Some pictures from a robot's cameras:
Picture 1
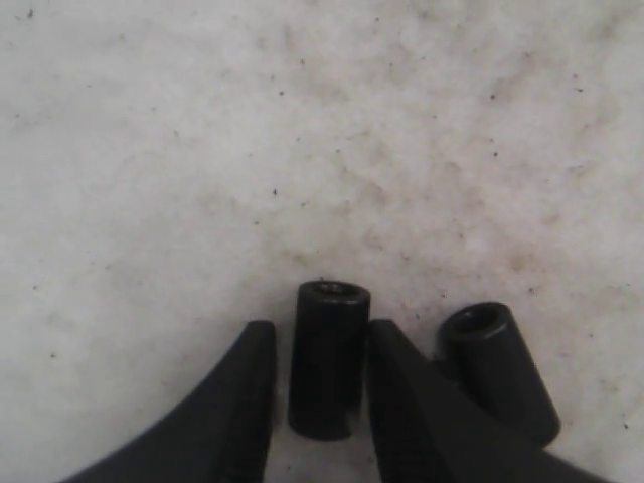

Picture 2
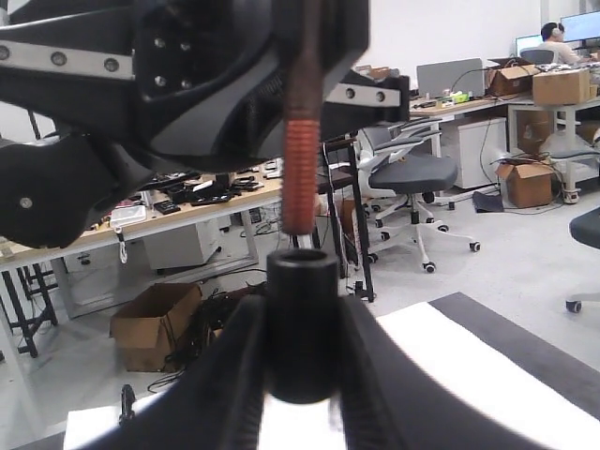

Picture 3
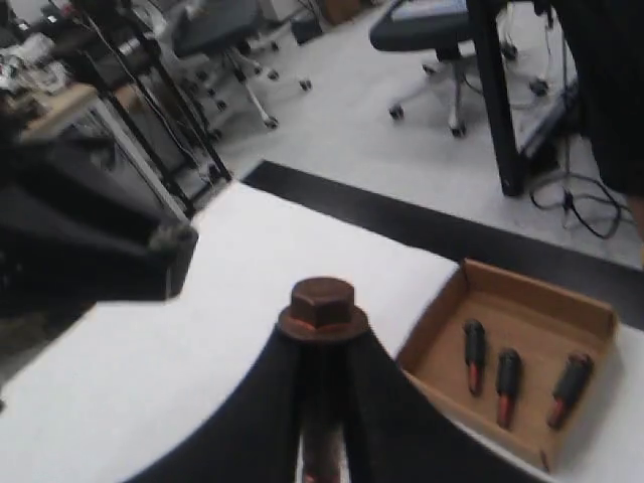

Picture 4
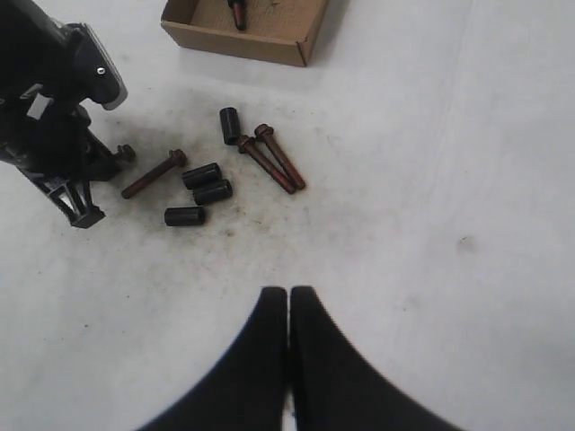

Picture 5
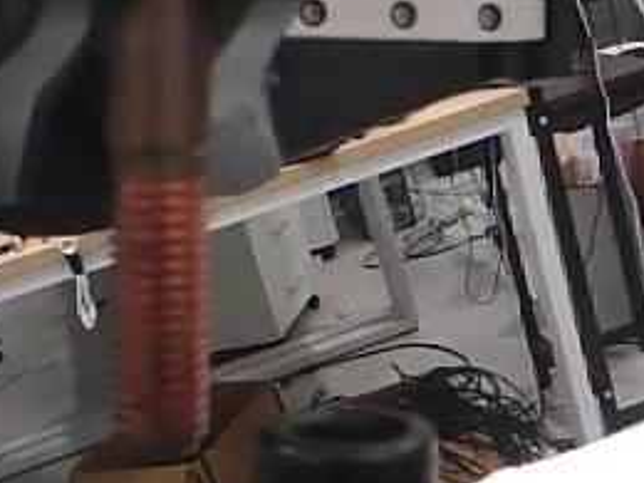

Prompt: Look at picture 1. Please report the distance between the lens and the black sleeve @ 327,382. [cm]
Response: Roughly 10.9 cm

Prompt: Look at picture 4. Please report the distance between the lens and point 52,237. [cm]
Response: Roughly 45.2 cm

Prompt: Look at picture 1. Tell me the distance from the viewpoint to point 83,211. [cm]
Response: Roughly 11.6 cm

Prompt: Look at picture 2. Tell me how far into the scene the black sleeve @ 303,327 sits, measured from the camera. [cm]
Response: Roughly 10.4 cm

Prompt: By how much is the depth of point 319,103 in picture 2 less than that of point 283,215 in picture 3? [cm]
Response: 73.7 cm

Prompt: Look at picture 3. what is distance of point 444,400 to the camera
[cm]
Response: Roughly 48.2 cm

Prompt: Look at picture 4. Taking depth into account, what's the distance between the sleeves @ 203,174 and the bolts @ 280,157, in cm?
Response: Roughly 7.6 cm

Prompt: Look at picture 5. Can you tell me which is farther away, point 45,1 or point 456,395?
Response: Point 456,395

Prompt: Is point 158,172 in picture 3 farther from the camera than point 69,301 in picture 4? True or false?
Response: True

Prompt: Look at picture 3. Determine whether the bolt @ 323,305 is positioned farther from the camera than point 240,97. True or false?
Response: False

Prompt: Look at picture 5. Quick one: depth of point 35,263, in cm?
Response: Roughly 169.6 cm

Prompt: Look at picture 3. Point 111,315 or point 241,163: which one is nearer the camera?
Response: Point 111,315

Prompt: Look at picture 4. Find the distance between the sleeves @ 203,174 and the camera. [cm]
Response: Roughly 41.9 cm

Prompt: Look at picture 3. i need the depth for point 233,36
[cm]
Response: Roughly 246.1 cm

